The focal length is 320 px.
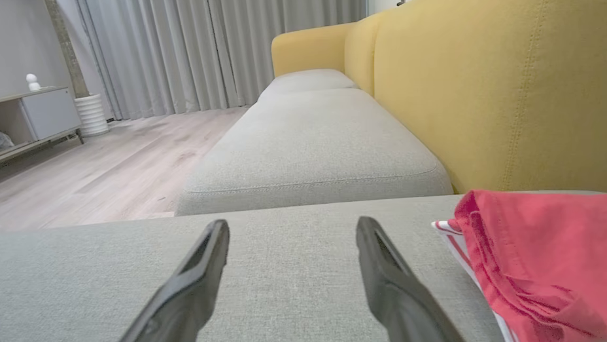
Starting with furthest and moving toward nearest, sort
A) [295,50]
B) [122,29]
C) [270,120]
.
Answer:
[122,29], [295,50], [270,120]

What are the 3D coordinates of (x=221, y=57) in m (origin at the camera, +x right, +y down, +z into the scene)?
(-0.883, -1.210, 3.532)

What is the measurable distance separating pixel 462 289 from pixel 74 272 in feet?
1.216

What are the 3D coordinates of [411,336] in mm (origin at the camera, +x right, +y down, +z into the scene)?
(24, 36, 68)

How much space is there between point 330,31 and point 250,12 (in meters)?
1.138

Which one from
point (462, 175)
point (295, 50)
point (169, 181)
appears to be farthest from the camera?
point (295, 50)

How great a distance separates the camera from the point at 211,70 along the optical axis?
357.6cm

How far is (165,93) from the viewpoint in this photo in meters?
3.644

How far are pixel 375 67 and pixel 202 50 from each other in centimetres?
255.9

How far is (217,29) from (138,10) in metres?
0.835

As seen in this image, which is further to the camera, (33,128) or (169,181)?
(33,128)

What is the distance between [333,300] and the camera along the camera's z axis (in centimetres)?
24.4

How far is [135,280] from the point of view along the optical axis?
290 mm

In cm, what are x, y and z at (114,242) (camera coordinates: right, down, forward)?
(-23.1, 8.7, 37.4)

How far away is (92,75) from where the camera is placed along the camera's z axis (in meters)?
3.456

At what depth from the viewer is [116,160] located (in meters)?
2.118

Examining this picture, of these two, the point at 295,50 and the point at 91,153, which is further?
the point at 295,50

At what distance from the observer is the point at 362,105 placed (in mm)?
1109

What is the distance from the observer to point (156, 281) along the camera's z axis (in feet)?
0.932

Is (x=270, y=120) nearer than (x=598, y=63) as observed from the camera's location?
No

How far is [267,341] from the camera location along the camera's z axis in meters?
0.212

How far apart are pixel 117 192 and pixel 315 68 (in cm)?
186.9

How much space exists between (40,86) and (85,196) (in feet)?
6.119
